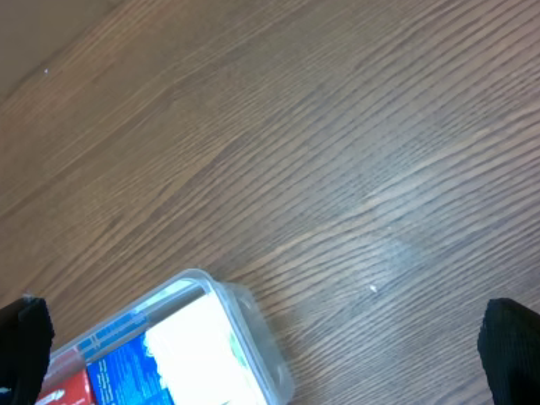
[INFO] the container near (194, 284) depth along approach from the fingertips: 23.1 centimeters
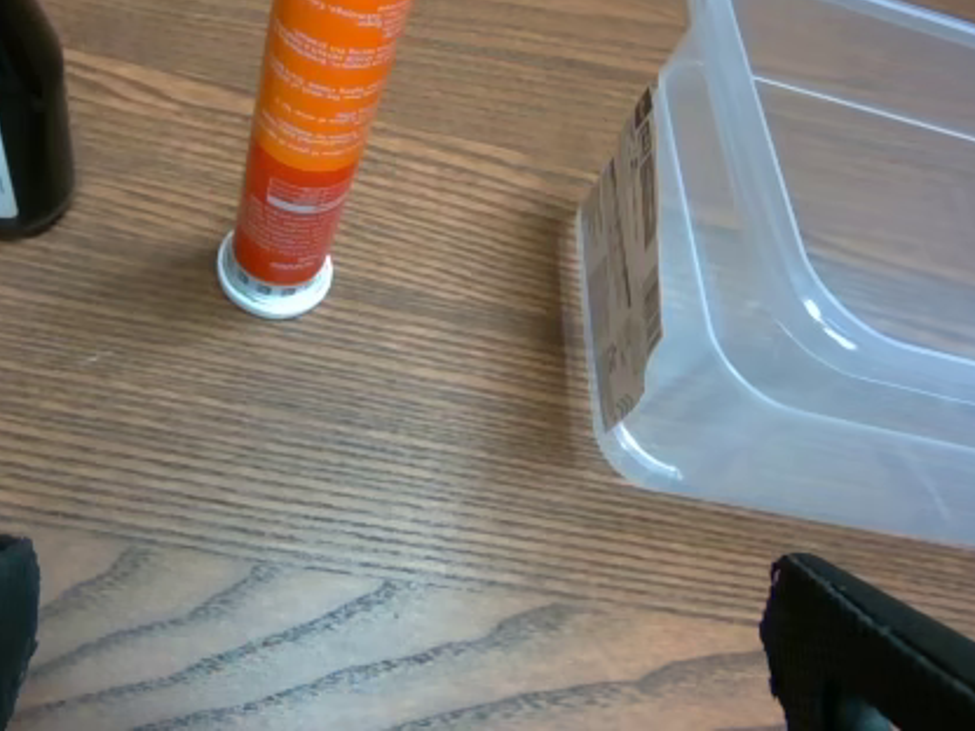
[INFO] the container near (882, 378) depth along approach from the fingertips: 5.4 centimeters
